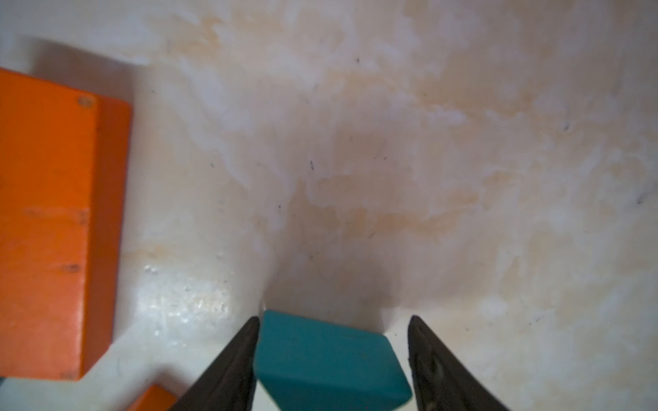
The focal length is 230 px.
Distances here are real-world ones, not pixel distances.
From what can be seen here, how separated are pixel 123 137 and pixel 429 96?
4.46 inches

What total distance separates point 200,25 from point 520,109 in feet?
0.43

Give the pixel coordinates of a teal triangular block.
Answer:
(327, 360)

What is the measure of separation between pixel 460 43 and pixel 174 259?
13.8 cm

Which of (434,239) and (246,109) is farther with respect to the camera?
(434,239)

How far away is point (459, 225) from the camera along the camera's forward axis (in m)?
0.11

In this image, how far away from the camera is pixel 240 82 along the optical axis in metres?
0.08

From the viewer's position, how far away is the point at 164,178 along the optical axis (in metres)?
0.08

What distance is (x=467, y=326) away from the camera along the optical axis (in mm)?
121

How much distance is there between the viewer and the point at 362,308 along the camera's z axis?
4.25 inches

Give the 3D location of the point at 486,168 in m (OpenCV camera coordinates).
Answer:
(0.072, -0.015, 0.105)

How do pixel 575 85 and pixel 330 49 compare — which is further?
pixel 575 85

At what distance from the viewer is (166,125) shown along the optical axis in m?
0.08

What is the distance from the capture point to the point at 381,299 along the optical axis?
4.28 inches

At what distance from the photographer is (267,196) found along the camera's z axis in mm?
91

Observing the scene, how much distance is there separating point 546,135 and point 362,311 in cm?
11.5

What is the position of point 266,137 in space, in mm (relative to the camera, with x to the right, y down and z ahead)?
(-23, -23, 87)
